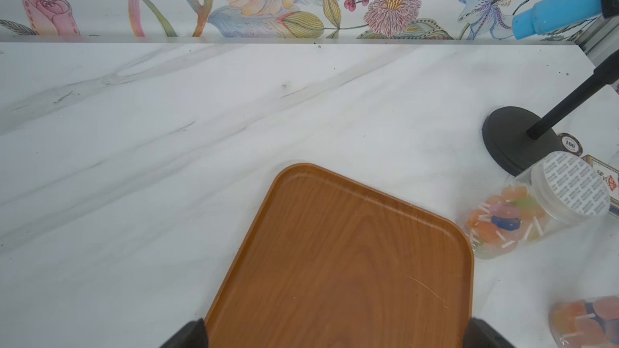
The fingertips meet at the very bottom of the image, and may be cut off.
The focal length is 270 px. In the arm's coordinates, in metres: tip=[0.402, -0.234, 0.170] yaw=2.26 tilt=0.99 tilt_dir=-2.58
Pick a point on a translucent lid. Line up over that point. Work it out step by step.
Translucent lid: at (571, 192)
Going straight down, the gripper lands at: (302, 341)
Error right in the picture ≈ 0.182 m
Error up in the picture ≈ 0.089 m
Picture right, in the arm's axes = (cos(yaw), sin(yaw)) = (cos(2.26), sin(2.26)) = (-0.636, 0.772)
Picture up, in the arm's axes = (-sin(yaw), cos(yaw)) = (-0.772, -0.636)
Move = error right × picture right + error up × picture up = 0.182 × (-0.636, 0.772) + 0.089 × (-0.772, -0.636) = (-0.184, 0.084) m
New position = tip + move = (0.402, -0.234) + (-0.184, 0.084) = (0.218, -0.150) m
Distance to move = √((-0.184)² + 0.084²) = 0.202 m
Lined up before moving (within 0.02 m)? 0.202 ≥ 0.02, so no
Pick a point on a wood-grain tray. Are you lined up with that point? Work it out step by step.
Wood-grain tray: at (341, 308)
Going straight down, the gripper lands at: (302, 341)
Error right in the picture ≈ 0.034 m
Error up in the picture ≈ 0.024 m
Picture right, in the arm's axes = (cos(yaw), sin(yaw)) = (cos(2.26), sin(2.26)) = (-0.636, 0.772)
Picture up, in the arm's axes = (-sin(yaw), cos(yaw)) = (-0.772, -0.636)
Move = error right × picture right + error up × picture up = 0.034 × (-0.636, 0.772) + 0.024 × (-0.772, -0.636) = (-0.040, 0.011) m
New position = tip + move = (0.402, -0.234) + (-0.040, 0.011) = (0.362, -0.223) m
Distance to move = √((-0.040)² + 0.011²) = 0.041 m
Lined up (within 0.02 m)? 0.041 ≥ 0.02, so no
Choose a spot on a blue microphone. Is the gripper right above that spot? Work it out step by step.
Blue microphone: at (574, 5)
Going straight down, the gripper lands at: (302, 341)
Error right in the picture ≈ 0.230 m
Error up in the picture ≈ 0.263 m
Picture right, in the arm's axes = (cos(yaw), sin(yaw)) = (cos(2.26), sin(2.26)) = (-0.636, 0.772)
Picture up, in the arm's axes = (-sin(yaw), cos(yaw)) = (-0.772, -0.636)
Move = error right × picture right + error up × picture up = 0.230 × (-0.636, 0.772) + 0.263 × (-0.772, -0.636) = (-0.349, 0.010) m
New position = tip + move = (0.402, -0.234) + (-0.349, 0.010) = (0.053, -0.224) m
Distance to move = √((-0.349)² + 0.010²) = 0.349 m
Lined up (within 0.02 m)? 0.349 ≥ 0.02, so no
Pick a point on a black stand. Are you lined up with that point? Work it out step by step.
Black stand: at (520, 138)
Going straight down, the gripper lands at: (302, 341)
Error right in the picture ≈ 0.276 m
Error up in the picture ≈ 0.223 m
Picture right, in the arm's axes = (cos(yaw), sin(yaw)) = (cos(2.26), sin(2.26)) = (-0.636, 0.772)
Picture up, in the arm's axes = (-sin(yaw), cos(yaw)) = (-0.772, -0.636)
Move = error right × picture right + error up × picture up = 0.276 × (-0.636, 0.772) + 0.223 × (-0.772, -0.636) = (-0.348, 0.071) m
New position = tip + move = (0.402, -0.234) + (-0.348, 0.071) = (0.054, -0.163) m
Distance to move = √((-0.348)² + 0.071²) = 0.355 m
Lined up (within 0.02 m)? 0.355 ≥ 0.02, so no
